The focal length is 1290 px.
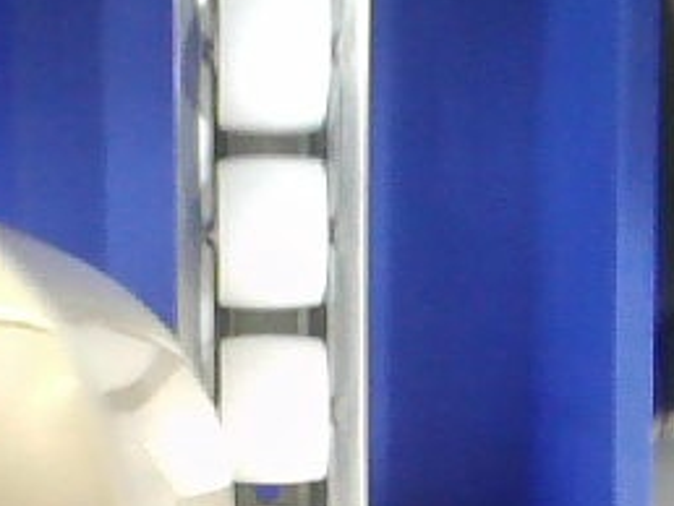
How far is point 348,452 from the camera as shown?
258 millimetres

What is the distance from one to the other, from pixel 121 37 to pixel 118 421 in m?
0.655

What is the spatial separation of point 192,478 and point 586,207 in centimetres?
53.3

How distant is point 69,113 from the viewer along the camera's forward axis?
757mm

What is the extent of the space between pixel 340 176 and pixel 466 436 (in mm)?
514

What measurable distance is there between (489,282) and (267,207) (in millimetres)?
503

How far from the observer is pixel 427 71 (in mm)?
735

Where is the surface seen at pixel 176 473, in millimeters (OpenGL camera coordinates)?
(-20, -28, -163)

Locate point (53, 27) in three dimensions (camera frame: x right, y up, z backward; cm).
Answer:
(-16.7, 13.3, -76.3)

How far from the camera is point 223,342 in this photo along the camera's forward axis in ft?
0.840

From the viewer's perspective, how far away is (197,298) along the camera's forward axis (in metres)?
0.257

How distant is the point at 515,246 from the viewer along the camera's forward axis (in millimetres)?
745

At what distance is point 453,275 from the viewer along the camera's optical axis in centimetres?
74.8

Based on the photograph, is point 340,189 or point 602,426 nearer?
point 340,189

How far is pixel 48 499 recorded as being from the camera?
9.82 inches

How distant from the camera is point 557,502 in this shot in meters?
0.675

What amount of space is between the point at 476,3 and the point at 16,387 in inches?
20.90

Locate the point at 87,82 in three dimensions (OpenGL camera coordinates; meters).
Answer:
(-0.146, 0.101, -0.760)
